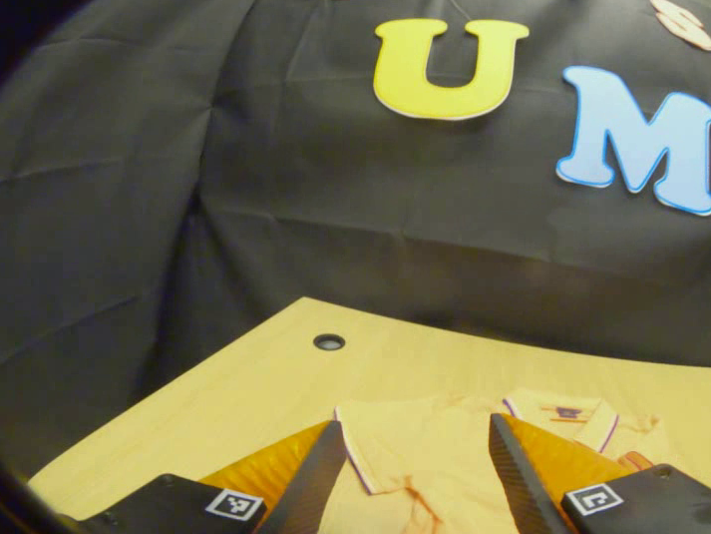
> Would you say the spot at (497, 427) sits under 30 centimetres away from the camera? Reply YES or NO.
YES
> Would you say the collar near (573, 410) sits under 60 centimetres away from the camera? Reply YES or NO.
YES
> Would you say the orange shirt near (434, 470) sits under 13 centimetres away from the camera? Reply YES or NO.
NO
> Would you say the spot at (235, 192) sits under 40 centimetres away from the camera? Reply YES or NO.
NO
> Would you say the spot at (294, 345) sits under 110 centimetres away from the camera? Reply YES or NO.
YES
